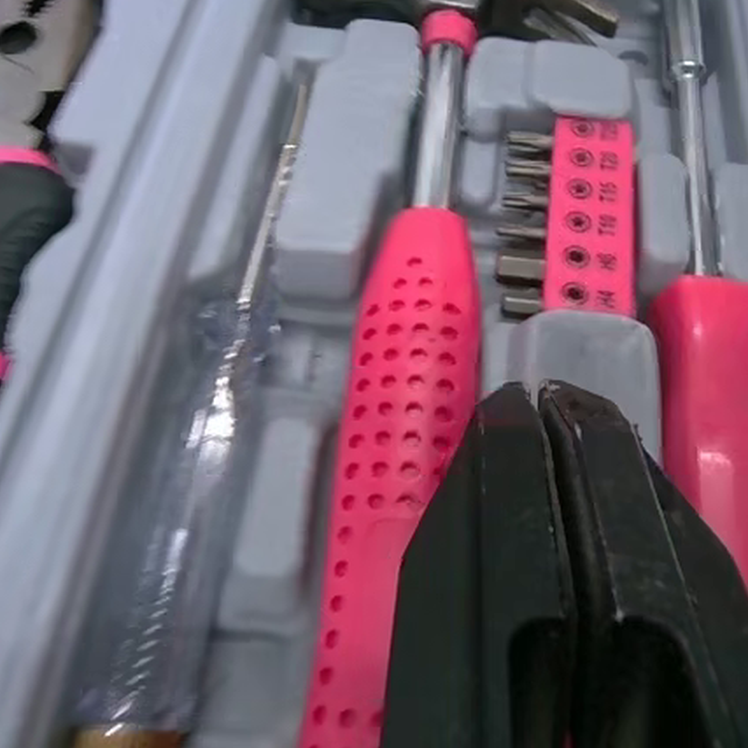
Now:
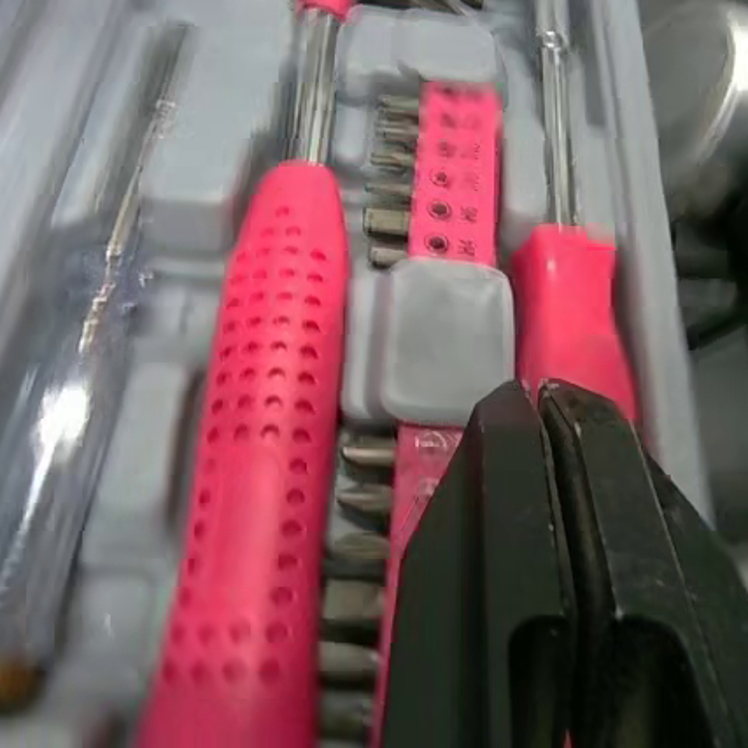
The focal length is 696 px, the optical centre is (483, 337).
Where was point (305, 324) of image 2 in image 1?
[439, 383]
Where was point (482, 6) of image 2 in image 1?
[614, 33]
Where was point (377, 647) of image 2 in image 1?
hidden
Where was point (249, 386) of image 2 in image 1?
[383, 449]
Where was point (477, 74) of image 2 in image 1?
[611, 107]
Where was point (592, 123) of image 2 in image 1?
[735, 157]
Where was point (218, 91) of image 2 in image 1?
[346, 135]
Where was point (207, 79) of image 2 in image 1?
[335, 122]
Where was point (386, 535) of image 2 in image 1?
hidden
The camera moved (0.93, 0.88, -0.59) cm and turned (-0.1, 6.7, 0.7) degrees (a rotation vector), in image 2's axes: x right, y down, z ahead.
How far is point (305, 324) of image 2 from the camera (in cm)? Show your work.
Same point in image 1: (439, 383)
Lens distortion: small
With the camera's turn undone = (439, 383) rotated by (0.1, -6.7, -0.7) degrees = (357, 383)
Disparity in y = 383 - 324 = 59 px
Pixels from centre = 383 - 337 = 46 px
Depth = (focal length * move down - pixels from centre * move ahead) / disparity = (696 * 0.88 - 46 * (-0.59)) / 59 = (612.48 - (-27.14)) / 59 = 639.62 / 59 = 10.8 cm
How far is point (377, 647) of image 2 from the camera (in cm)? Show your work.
Same point in image 1: hidden, so can't triangulate
Depth by eye: about 9.2 cm
